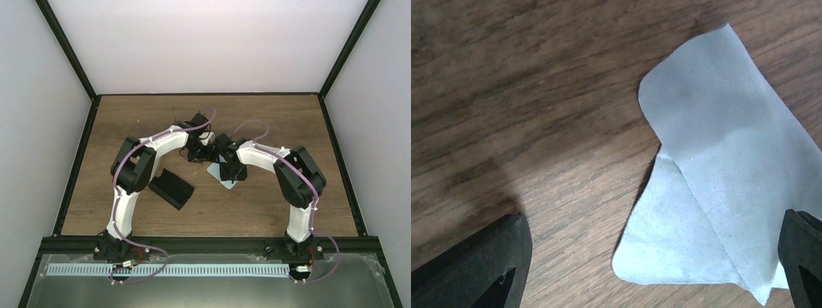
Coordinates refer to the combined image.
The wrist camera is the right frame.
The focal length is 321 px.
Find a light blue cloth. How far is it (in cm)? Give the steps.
Position in the image: (732, 185)
Edges: (614, 254), (798, 120)
Size in the image = √((798 − 614)² + (254 − 120)²) = 228 px
Actual size ≈ 9.2 cm
Depth = focal length × actual size / size in the image = 321 × 9.2 / 228 = 13.0 cm
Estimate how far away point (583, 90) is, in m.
0.093
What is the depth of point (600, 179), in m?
0.104
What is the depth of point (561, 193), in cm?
10.0
